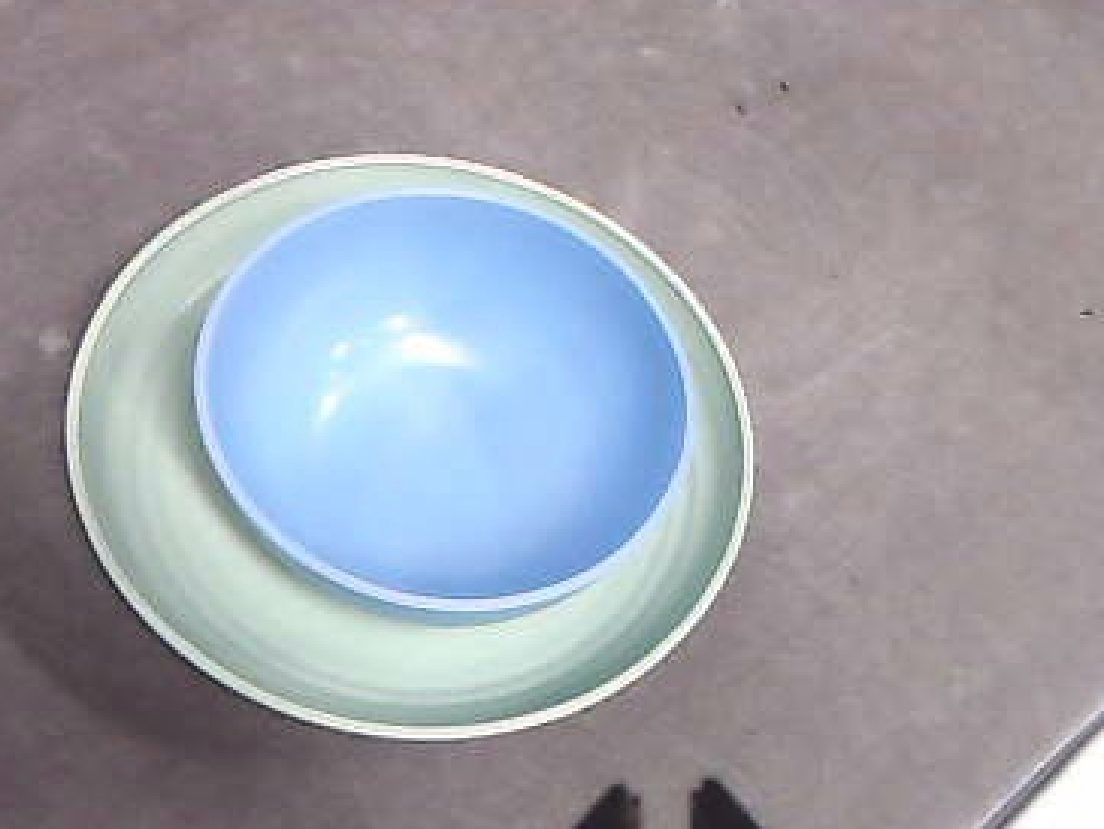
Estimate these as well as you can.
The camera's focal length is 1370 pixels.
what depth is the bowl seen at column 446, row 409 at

433 mm.

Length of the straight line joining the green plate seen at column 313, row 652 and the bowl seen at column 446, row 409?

93 mm.

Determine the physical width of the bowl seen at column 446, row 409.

141 mm.

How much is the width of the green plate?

199 mm.

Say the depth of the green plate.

379 mm.

